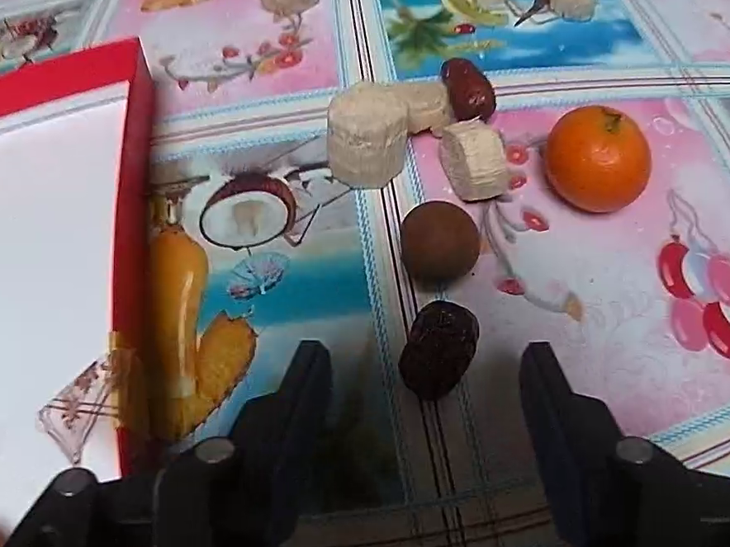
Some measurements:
The wrinkled date near <438, 354> has a depth from the camera of 12 cm.
